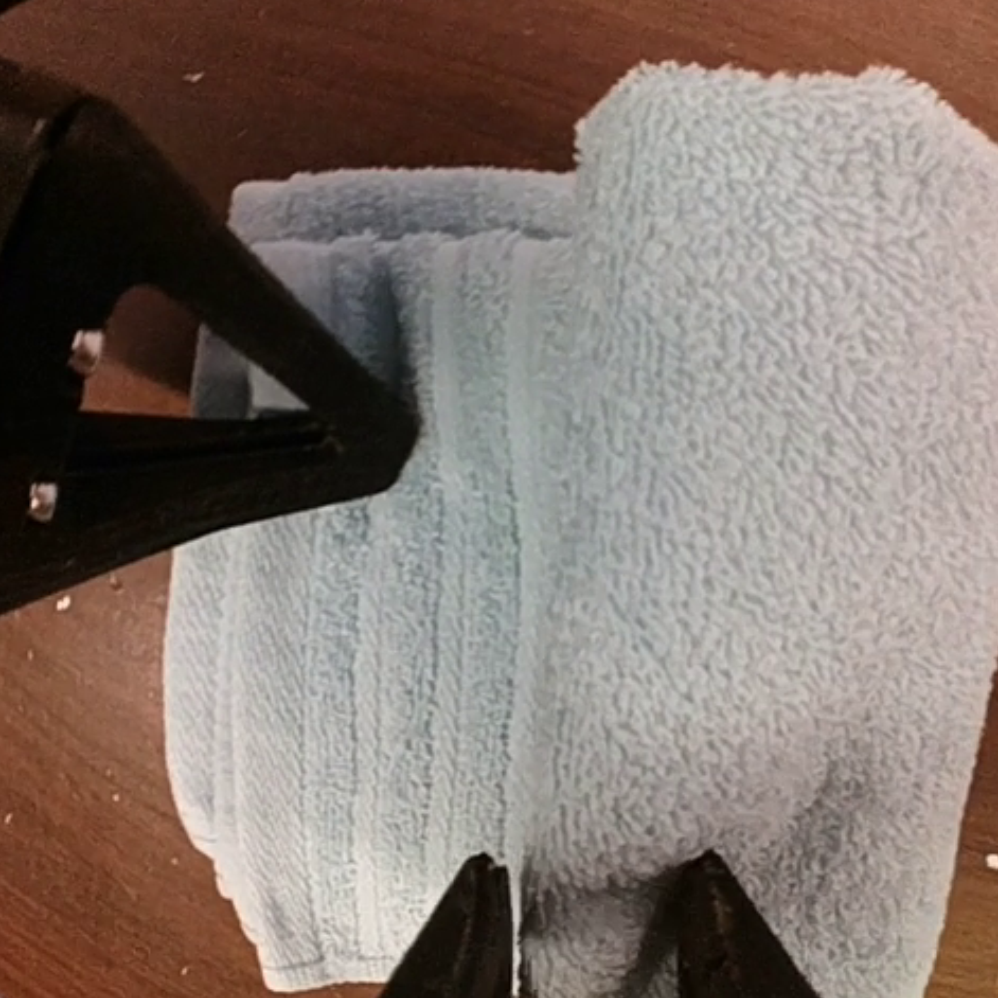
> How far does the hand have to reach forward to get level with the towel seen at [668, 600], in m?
That'd be 0.01 m.
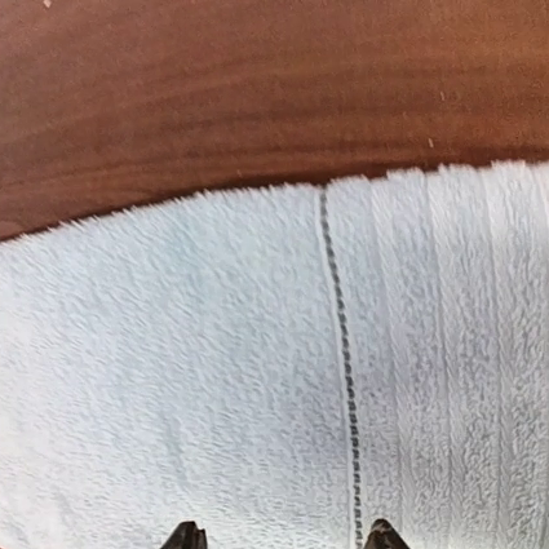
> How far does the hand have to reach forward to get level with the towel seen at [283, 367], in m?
That'd be 0.05 m.
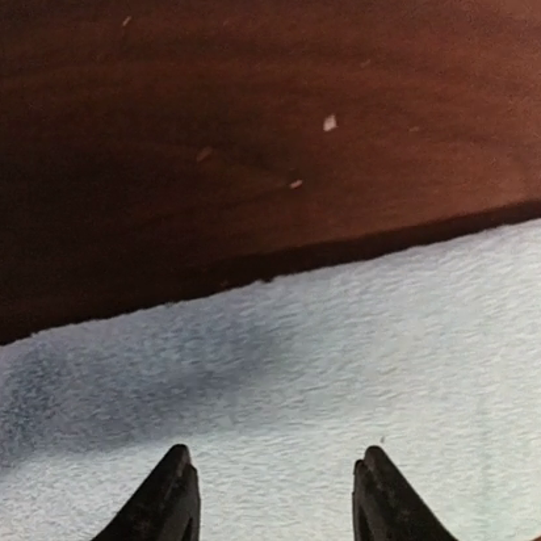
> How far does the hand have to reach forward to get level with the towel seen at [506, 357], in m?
That'd be 0.05 m.
